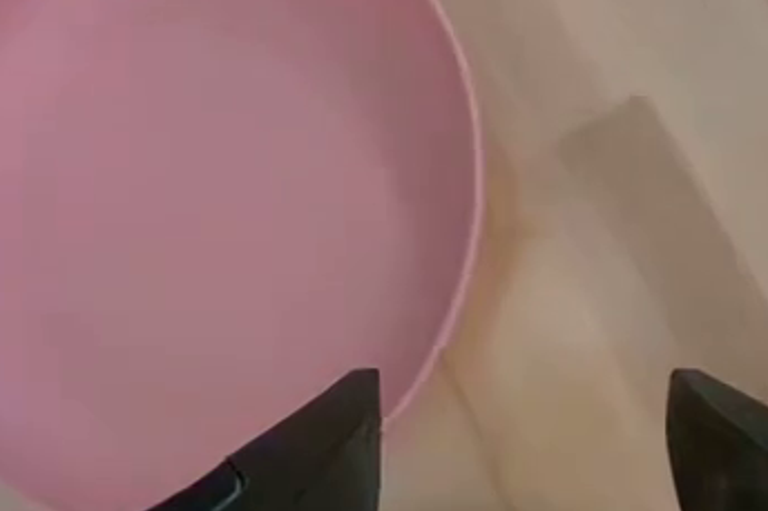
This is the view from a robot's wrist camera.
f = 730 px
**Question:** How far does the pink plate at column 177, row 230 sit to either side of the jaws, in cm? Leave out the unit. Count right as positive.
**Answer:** -11.2

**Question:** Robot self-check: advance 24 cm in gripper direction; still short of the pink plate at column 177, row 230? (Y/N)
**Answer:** N

